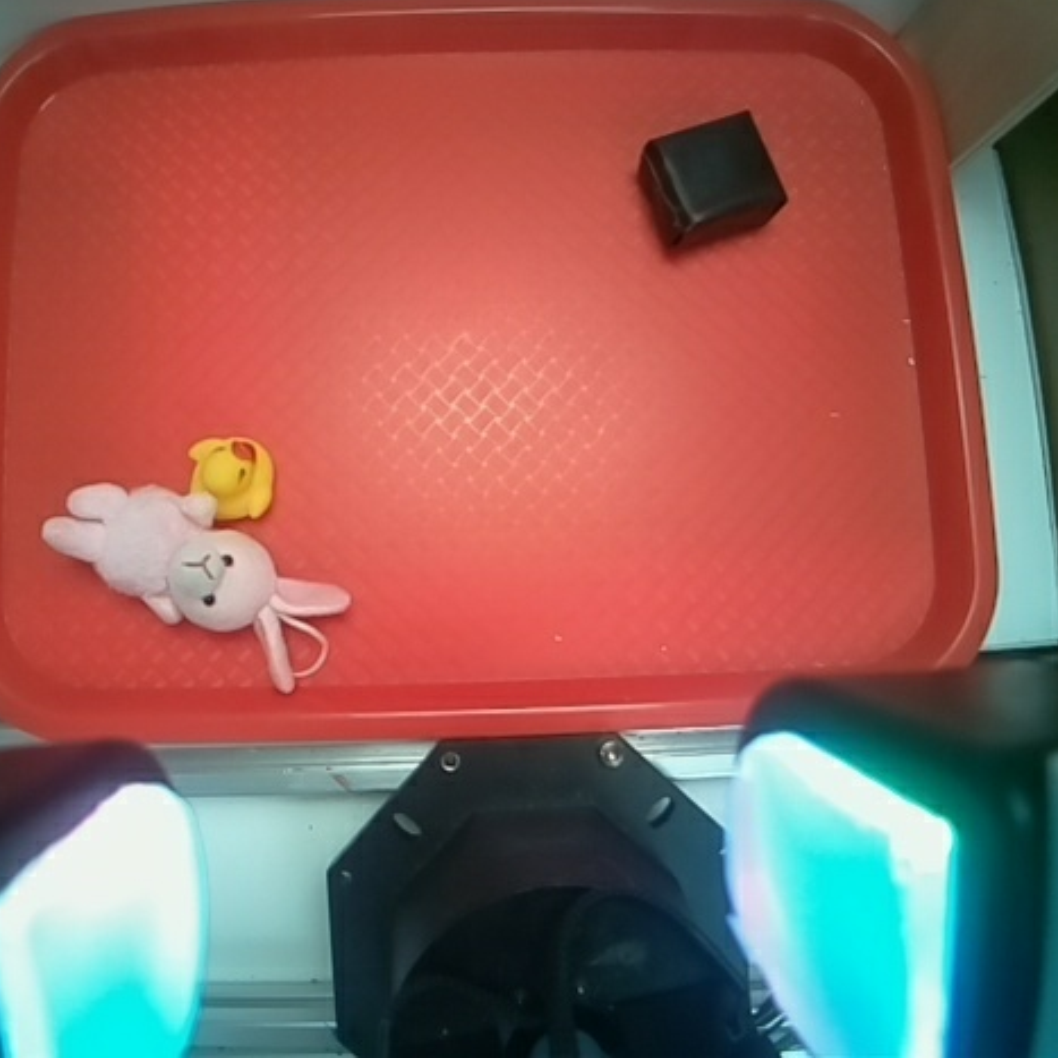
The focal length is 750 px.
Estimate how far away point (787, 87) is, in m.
0.318
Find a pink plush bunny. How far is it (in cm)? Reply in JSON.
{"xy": [186, 567], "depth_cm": 26.2}
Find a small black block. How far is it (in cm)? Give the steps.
Pixel: (712, 180)
Edges: (650, 201), (770, 161)
Size in the image = sqrt((770 - 650)^2 + (201 - 161)^2) = 126 px
Actual size: about 5.2 cm
Distance from the camera = focal length * actual size / size in the image = 750 * 5.2 / 126 = 31.0 cm
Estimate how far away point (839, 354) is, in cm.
30.7
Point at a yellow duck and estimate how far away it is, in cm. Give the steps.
Pixel: (234, 476)
Edges: (231, 438), (231, 522)
Size in the image = 522 - 438 = 84 px
Actual size: about 3.2 cm
Distance from the camera = focal length * actual size / size in the image = 750 * 3.2 / 84 = 28.6 cm
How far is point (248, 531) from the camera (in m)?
0.292
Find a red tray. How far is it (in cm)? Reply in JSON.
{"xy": [463, 696], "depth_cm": 28.1}
